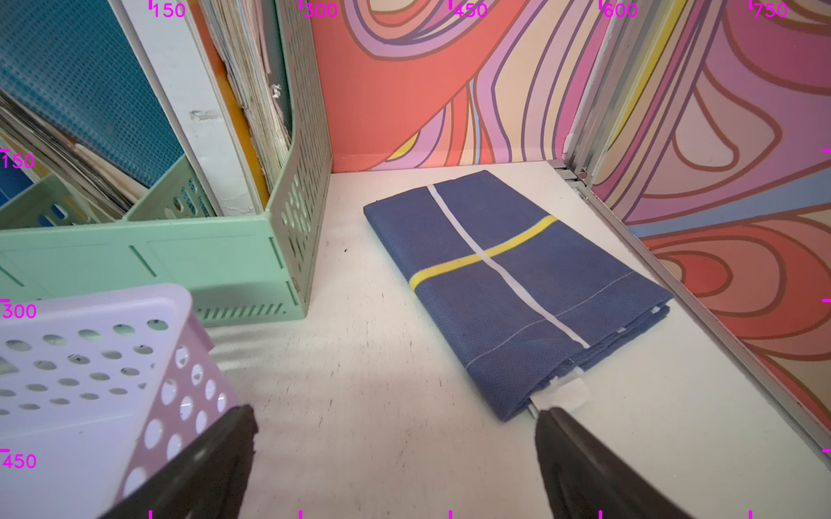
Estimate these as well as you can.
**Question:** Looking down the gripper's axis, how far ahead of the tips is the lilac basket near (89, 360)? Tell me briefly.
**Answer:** About 5.4 cm, forward only.

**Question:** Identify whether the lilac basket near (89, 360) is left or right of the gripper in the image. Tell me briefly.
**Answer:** Left, judging by the image.

